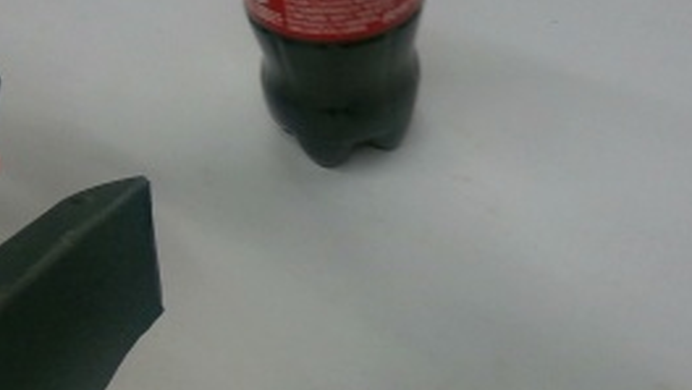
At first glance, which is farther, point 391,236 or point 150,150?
point 150,150

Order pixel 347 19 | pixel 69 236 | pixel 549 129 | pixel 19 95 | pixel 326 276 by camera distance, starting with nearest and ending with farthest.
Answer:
pixel 69 236, pixel 347 19, pixel 326 276, pixel 549 129, pixel 19 95

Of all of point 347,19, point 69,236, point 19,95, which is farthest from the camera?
point 19,95

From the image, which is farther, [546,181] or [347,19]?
[546,181]

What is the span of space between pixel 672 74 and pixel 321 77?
17.3 centimetres

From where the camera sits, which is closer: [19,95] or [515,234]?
[515,234]

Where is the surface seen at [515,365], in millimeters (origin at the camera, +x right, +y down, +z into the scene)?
(53, 53, 177)

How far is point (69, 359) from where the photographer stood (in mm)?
66

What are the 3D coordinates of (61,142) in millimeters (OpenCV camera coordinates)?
(-123, -23, 253)

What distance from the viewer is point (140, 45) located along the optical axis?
0.292m

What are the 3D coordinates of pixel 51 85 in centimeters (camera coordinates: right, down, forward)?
(-14.1, -5.3, 27.8)

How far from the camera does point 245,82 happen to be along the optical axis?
27.0cm

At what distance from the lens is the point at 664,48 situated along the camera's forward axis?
264 millimetres

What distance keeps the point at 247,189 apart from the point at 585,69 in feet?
0.542

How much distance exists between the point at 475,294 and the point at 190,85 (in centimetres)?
16.5

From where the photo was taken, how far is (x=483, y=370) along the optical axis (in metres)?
0.177

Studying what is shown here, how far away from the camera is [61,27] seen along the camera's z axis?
307 mm

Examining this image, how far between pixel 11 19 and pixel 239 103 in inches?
6.07

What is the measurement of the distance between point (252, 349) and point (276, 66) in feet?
0.310

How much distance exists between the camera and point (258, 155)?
24.0 cm

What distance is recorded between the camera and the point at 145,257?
0.079m

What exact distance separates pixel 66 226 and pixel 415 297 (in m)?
0.143

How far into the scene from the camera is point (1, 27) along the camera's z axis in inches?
12.21
